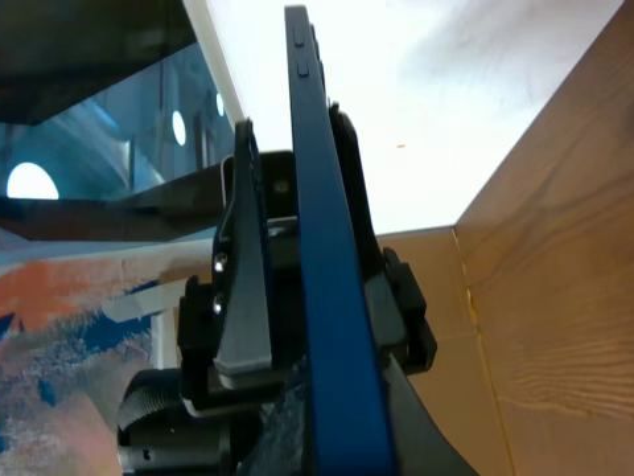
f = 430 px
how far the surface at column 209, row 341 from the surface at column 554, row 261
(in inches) 19.2
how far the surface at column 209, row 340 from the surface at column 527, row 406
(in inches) 25.2
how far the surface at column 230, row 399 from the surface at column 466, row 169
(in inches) 22.3
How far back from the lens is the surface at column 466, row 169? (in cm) 63.7
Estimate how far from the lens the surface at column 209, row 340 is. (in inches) 6.6
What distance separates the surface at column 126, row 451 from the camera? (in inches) 8.7
